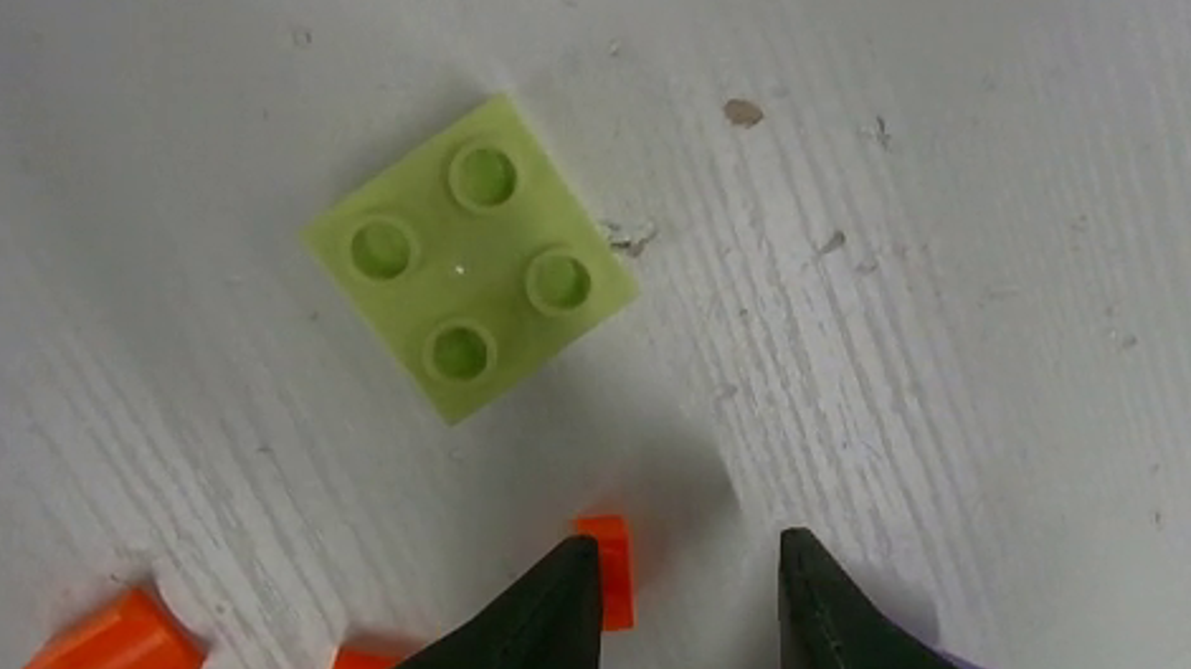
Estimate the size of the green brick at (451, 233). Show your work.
Actual size ≈ 3.1 cm
Opposite edges: (401, 161), (541, 364)
Size in pixels = sqrt((541 - 401)^2 + (364 - 161)^2) = 247 px
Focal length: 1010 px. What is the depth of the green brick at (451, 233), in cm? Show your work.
Distance from the camera = focal length * actual size / size in pixels = 1010 * 3.1 / 247 = 12.7 cm
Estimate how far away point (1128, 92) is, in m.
0.163
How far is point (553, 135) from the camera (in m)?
0.145
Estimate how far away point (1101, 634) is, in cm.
18.8
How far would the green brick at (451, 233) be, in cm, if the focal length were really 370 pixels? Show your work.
Distance from the camera = focal length * actual size / size in pixels = 370 * 3.1 / 247 = 4.6 cm
